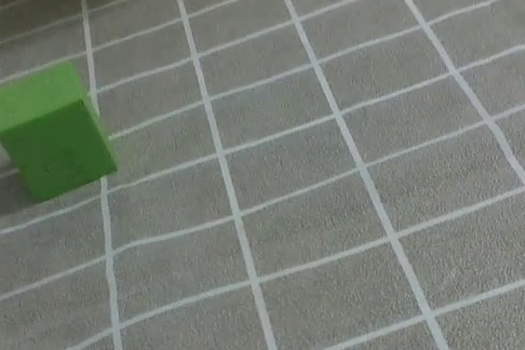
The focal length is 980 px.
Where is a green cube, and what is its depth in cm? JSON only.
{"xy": [49, 132], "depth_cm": 38.3}
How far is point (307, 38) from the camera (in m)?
0.438
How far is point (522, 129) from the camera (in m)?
0.347
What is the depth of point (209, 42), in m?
0.458
